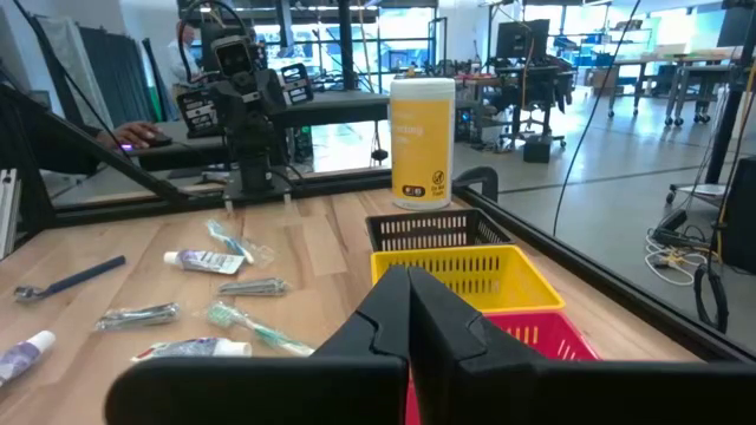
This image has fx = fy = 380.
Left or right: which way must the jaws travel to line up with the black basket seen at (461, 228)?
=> Right.
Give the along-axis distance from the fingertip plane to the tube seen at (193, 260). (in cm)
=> 33.8 cm.
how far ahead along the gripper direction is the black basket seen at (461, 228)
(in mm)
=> 384 mm.
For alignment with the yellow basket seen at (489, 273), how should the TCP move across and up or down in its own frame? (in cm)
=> 10.9 cm to the right, 14.5 cm down.
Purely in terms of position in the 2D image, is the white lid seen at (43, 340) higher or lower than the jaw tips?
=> Lower.
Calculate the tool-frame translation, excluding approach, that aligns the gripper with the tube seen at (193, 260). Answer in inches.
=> 9.6 in to the left, 6.7 in down.
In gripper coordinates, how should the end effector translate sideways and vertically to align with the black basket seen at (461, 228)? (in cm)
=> 10.4 cm to the right, 14.4 cm down.
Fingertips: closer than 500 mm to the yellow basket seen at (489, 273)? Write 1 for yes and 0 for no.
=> 1
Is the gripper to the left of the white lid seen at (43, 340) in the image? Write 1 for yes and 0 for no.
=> 0
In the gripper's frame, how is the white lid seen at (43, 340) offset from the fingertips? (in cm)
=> 31.3 cm to the left, 17.3 cm down, 18.6 cm forward.
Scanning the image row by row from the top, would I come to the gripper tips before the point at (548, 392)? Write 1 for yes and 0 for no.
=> 1.
